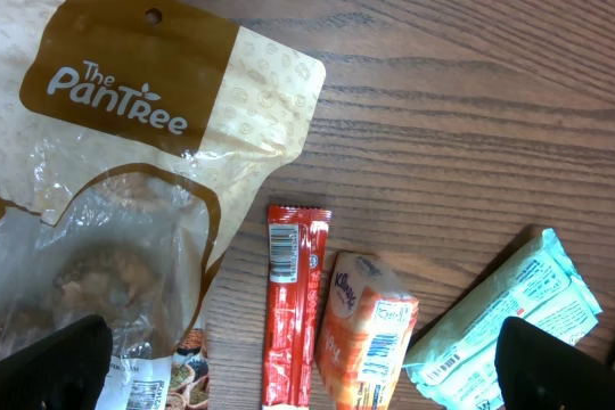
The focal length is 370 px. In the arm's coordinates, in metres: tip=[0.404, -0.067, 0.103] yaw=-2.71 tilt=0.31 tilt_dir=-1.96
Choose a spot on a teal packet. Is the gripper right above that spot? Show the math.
Teal packet: pixel (534, 290)
Spot straight below the gripper: (250, 220)
Offset right in the image ≈ 0.169 m
Offset up in the image ≈ -0.048 m
Image right, in the arm's axes = (cos(yaw), sin(yaw)) = (cos(-2.71), sin(-2.71)) = (-0.908, -0.418)
Image up, in the arm's axes = (-sin(yaw), cos(yaw)) = (0.418, -0.908)
Move = offset right · image right + offset up · image up = 0.169 · (-0.908, -0.418) + (-0.048) · (0.418, -0.908) = (-0.174, -0.027) m
New position = tip + move = (0.404, -0.067) + (-0.174, -0.027) = (0.230, -0.094) m
Length of the move = √((-0.174)² + (-0.027)²) = 0.176 m
Lined up (within 0.02 m)? 0.176 ≥ 0.02, so no
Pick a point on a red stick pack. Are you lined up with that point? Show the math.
Red stick pack: pixel (296, 223)
Spot straight below the gripper: (250, 220)
Offset right in the image ≈ 0.024 m
Offset up in the image ≈ -0.001 m
Image right, in the arm's axes = (cos(yaw), sin(yaw)) = (cos(-2.71), sin(-2.71)) = (-0.908, -0.418)
Image up, in the arm's axes = (-sin(yaw), cos(yaw)) = (0.418, -0.908)
Move = offset right · image right + offset up · image up = 0.024 · (-0.908, -0.418) + (-0.001) · (0.418, -0.908) = (-0.022, -0.009) m
New position = tip + move = (0.404, -0.067) + (-0.022, -0.009) = (0.382, -0.076) m
Length of the move = √((-0.022)² + (-0.009)²) = 0.024 m
Lined up (within 0.02 m)? 0.024 ≥ 0.02, so no
